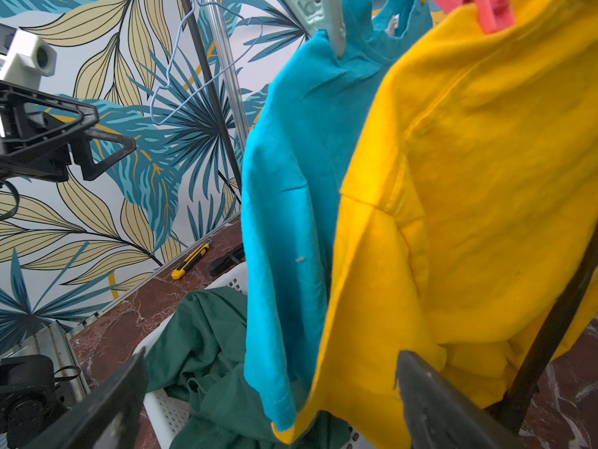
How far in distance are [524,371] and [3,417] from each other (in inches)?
25.59

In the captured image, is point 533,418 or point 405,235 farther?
point 533,418

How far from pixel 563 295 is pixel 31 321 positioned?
958 mm

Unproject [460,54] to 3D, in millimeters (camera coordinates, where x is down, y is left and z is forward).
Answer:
(-68, -68, 116)

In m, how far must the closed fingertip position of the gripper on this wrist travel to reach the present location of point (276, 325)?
0.040

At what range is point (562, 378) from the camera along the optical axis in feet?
1.311

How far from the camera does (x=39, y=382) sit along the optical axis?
0.319m

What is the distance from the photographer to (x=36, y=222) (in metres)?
0.513

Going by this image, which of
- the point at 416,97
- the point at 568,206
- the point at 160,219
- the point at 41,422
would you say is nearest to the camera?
the point at 416,97

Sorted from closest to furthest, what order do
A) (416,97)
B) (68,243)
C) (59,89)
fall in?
(416,97), (59,89), (68,243)

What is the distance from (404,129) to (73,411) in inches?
5.87

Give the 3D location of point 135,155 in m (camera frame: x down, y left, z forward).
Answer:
(-0.179, 0.453, 0.647)

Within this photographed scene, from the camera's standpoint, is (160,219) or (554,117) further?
(160,219)

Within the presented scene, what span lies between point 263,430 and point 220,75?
87.6 cm

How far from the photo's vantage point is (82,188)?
569 mm

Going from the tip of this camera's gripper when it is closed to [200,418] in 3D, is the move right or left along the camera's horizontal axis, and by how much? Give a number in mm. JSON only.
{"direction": "left", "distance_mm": 123}

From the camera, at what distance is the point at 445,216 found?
0.574ft

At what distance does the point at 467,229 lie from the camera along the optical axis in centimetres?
18.6

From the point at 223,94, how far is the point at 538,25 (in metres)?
0.857

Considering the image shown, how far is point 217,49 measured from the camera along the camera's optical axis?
0.763 meters

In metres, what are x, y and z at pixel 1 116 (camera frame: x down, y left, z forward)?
(-0.086, 0.254, 0.185)

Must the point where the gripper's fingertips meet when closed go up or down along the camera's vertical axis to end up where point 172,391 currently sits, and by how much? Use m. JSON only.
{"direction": "down", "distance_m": 0.186}

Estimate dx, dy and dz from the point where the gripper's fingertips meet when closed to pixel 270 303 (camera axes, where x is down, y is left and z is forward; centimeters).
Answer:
(-1.0, 0.6, 3.9)

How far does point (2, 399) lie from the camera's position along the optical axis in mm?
285

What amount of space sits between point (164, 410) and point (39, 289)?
1.681 ft

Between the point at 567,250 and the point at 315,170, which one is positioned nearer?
the point at 315,170

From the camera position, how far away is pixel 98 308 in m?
0.663
